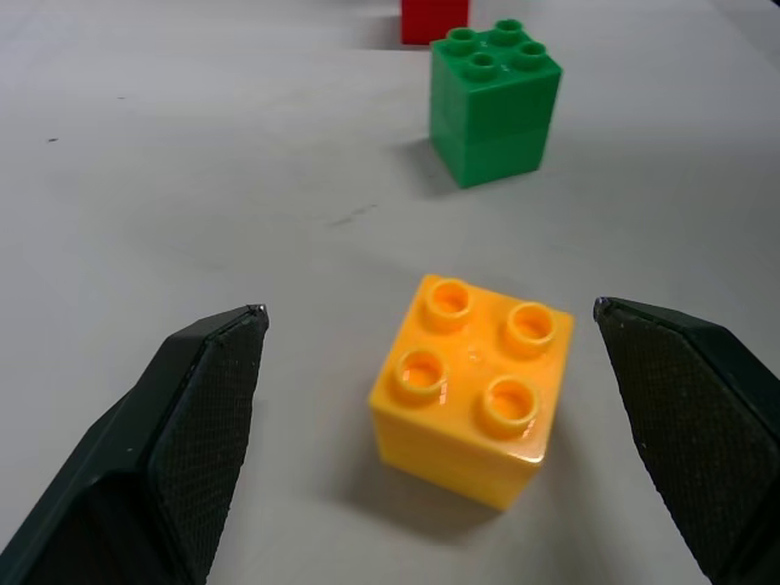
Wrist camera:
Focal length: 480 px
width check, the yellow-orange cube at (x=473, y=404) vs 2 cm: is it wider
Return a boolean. true
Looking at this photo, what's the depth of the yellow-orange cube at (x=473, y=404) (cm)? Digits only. 8.7
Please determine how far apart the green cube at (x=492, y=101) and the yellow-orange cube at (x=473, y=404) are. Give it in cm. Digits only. 9.5
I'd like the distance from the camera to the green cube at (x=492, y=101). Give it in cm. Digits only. 14.1
